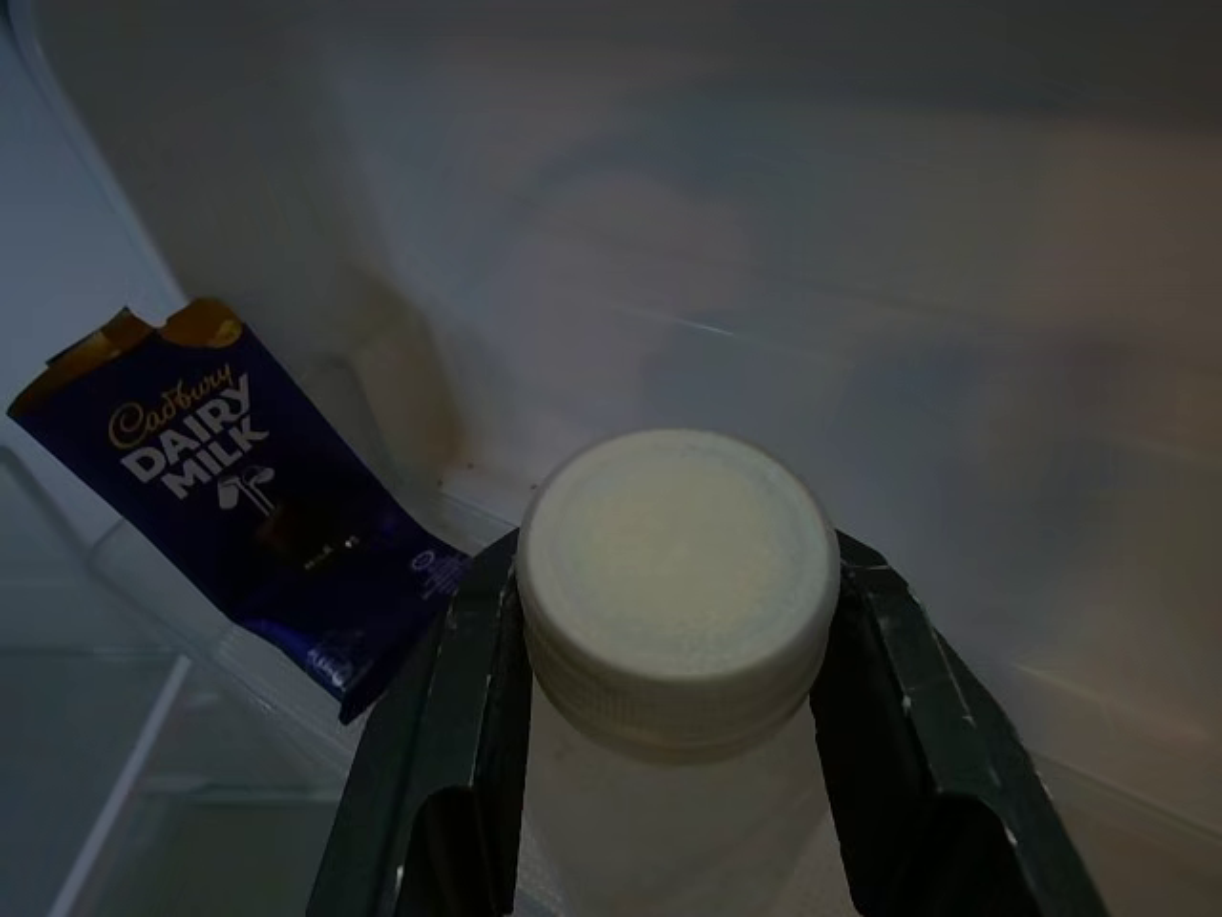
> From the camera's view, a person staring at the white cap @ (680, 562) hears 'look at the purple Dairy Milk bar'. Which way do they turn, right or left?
left
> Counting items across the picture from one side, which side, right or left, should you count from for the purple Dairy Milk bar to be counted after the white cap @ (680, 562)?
right
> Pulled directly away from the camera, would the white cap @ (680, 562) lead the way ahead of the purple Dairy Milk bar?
no
